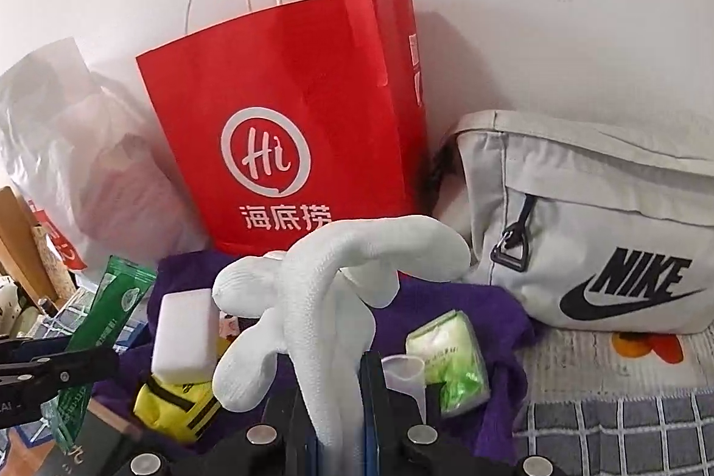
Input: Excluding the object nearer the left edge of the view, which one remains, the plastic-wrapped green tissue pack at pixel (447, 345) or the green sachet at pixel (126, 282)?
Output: The plastic-wrapped green tissue pack
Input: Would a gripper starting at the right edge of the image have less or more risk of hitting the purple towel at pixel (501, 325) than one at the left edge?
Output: More
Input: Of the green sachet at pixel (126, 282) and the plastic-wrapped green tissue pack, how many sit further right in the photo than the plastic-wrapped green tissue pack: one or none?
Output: None
